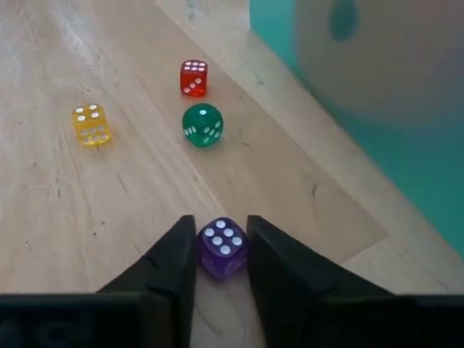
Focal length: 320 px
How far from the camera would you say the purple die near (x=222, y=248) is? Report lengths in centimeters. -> 10.2
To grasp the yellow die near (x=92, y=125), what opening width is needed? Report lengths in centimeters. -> 1.5
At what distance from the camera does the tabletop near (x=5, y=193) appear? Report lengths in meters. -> 0.130
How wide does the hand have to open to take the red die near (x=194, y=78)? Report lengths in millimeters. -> 13
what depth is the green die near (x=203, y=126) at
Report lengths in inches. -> 5.4
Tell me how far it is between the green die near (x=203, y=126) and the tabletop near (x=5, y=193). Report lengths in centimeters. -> 8.8
